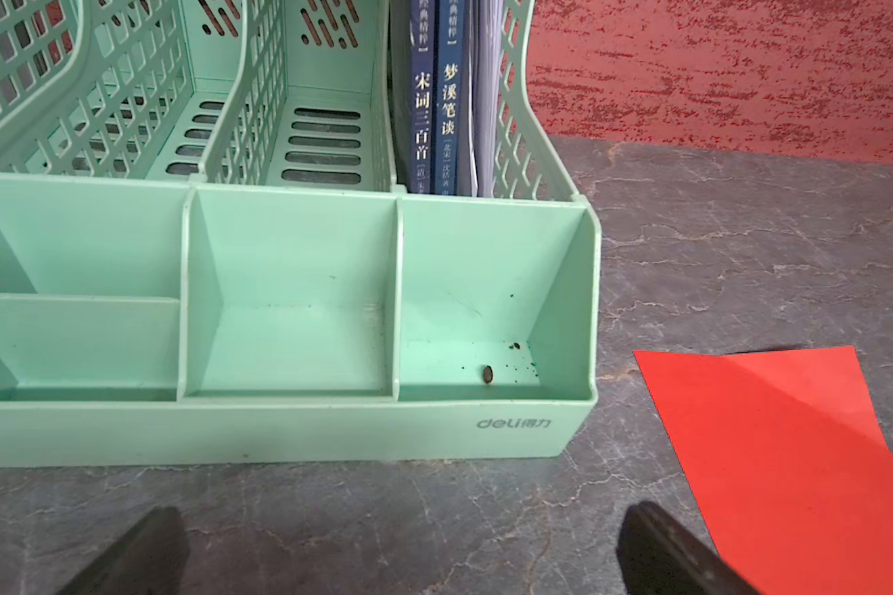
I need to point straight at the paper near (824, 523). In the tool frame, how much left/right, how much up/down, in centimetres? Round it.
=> 19 centimetres right, 10 centimetres down
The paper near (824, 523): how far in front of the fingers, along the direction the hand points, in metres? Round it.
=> around 0.07 metres
